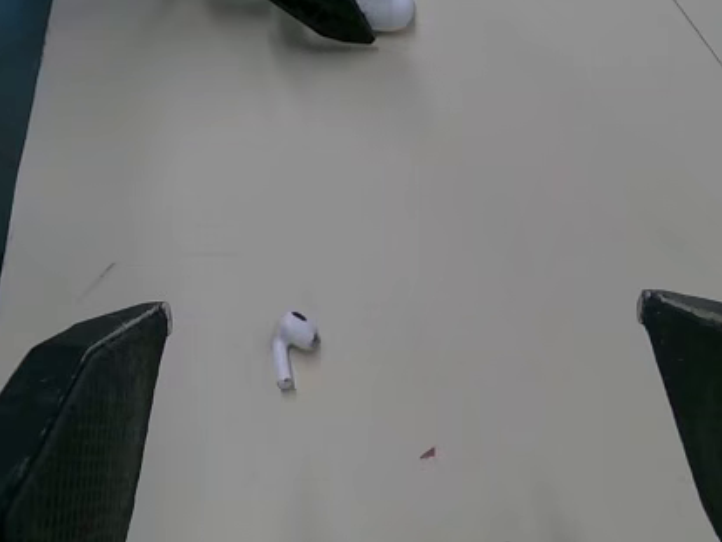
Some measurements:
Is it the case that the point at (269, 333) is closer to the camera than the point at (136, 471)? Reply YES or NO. NO
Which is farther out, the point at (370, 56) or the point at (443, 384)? the point at (370, 56)
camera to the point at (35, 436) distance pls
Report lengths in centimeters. 6.5 centimetres
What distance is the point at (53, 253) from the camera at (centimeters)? 29.0 centimetres
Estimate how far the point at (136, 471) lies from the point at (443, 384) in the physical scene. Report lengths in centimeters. 18.4 centimetres
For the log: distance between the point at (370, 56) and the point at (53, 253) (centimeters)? 19.5 centimetres
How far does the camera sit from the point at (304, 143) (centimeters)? 33.2 centimetres
